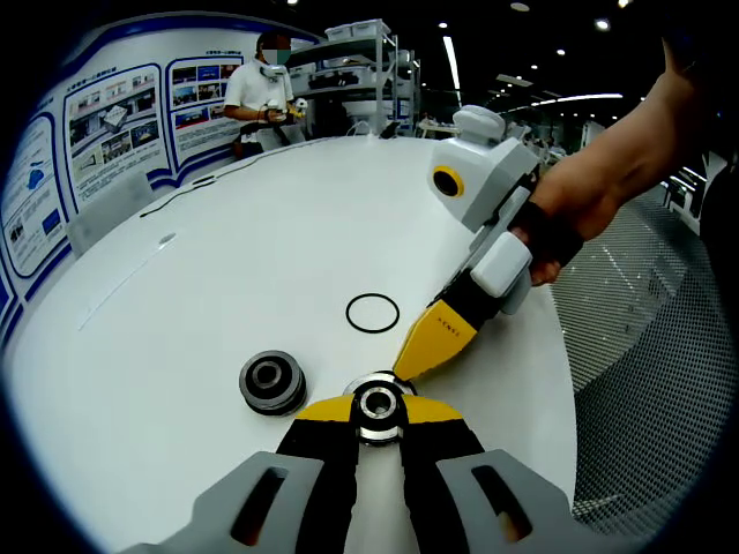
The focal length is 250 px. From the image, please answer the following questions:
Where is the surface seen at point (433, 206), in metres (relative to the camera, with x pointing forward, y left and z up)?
(0.385, -0.099, 0.128)

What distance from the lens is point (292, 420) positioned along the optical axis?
0.127 metres

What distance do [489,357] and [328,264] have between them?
0.177 meters

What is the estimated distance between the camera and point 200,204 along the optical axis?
0.470 m

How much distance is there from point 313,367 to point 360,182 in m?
0.429

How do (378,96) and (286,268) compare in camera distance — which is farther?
(378,96)

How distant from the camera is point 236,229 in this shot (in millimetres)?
336

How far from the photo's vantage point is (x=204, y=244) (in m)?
0.304

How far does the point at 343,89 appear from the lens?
71.99 inches

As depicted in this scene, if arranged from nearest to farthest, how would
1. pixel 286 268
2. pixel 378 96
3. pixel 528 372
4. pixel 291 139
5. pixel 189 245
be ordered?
pixel 528 372
pixel 286 268
pixel 189 245
pixel 291 139
pixel 378 96

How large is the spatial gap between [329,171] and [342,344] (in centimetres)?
54.6

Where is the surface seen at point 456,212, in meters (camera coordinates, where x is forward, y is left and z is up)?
(0.159, -0.057, 0.049)

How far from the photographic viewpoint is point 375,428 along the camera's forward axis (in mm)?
109

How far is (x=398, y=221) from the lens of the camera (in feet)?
1.103

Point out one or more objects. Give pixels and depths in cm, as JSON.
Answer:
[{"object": "wheel", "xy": [377, 405], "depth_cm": 12.4}]

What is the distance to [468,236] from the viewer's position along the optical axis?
304 mm

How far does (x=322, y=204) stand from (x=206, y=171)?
91.57 inches
